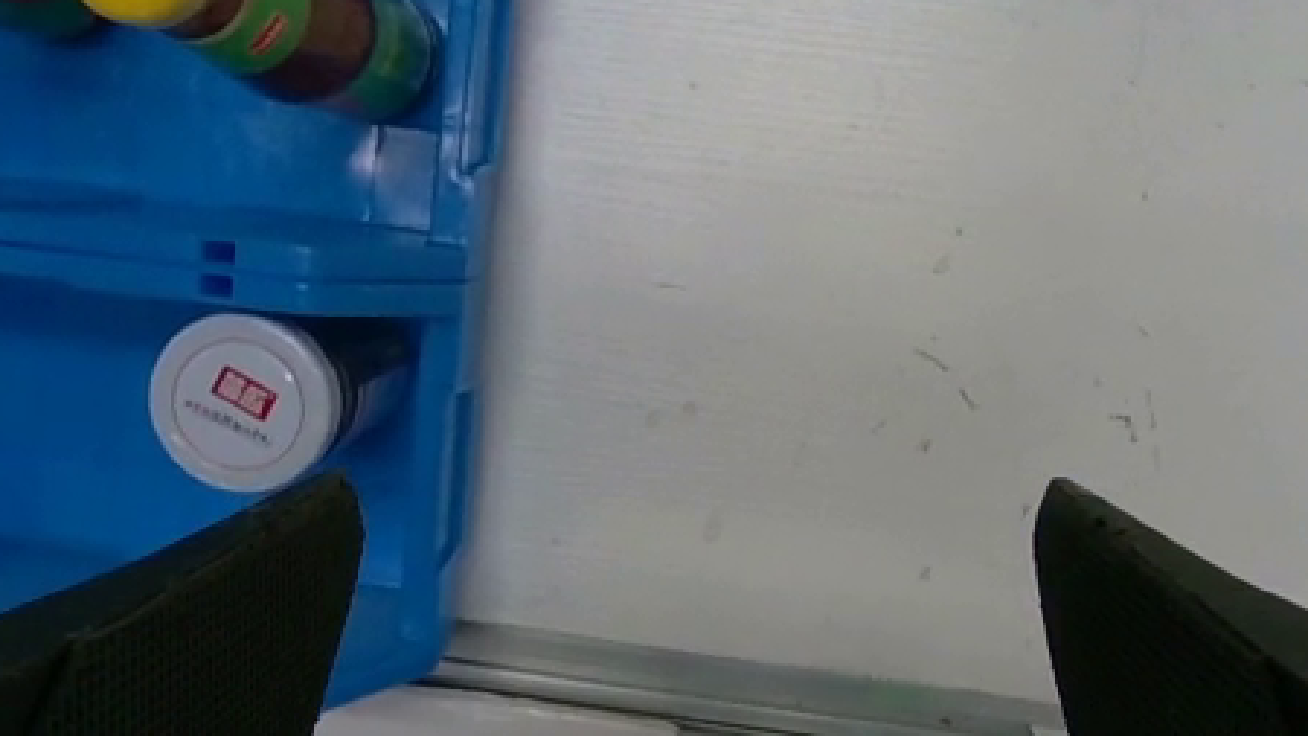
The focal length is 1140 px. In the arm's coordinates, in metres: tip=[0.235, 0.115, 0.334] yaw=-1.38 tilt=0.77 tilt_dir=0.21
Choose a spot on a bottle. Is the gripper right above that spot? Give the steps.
Bottle: at (271, 7)
Going straight down, the gripper lands at: (743, 319)
Offset right in the image ≈ -0.129 m
Offset up in the image ≈ 0.097 m
Image right, in the arm's axes = (cos(yaw), sin(yaw)) = (cos(-1.38), sin(-1.38)) = (0.190, -0.982)
Image up, in the arm's axes = (-sin(yaw), cos(yaw)) = (0.982, 0.190)
Move = offset right × image right + offset up × image up = -0.129 × (0.190, -0.982) + 0.097 × (0.982, 0.190) = (0.071, 0.145) m
New position = tip + move = (0.235, 0.115) + (0.071, 0.145) = (0.306, 0.260) m
Distance to move = √(0.071² + 0.145²) = 0.161 m
Lined up (within 0.02 m)? 0.161 ≥ 0.02, so no
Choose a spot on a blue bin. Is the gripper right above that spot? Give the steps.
Blue bin: at (27, 205)
Going straight down, the gripper lands at: (743, 319)
Offset right in the image ≈ -0.239 m
Offset up in the image ≈ 0.043 m
Image right, in the arm's axes = (cos(yaw), sin(yaw)) = (cos(-1.38), sin(-1.38)) = (0.190, -0.982)
Image up, in the arm's axes = (-sin(yaw), cos(yaw)) = (0.982, 0.190)
Move = offset right × image right + offset up × image up = -0.239 × (0.190, -0.982) + 0.043 × (0.982, 0.190) = (-0.003, 0.243) m
New position = tip + move = (0.235, 0.115) + (-0.003, 0.243) = (0.232, 0.358) m
Distance to move = √((-0.003)² + 0.243²) = 0.243 m
Lined up (within 0.02 m)? 0.243 ≥ 0.02, so no
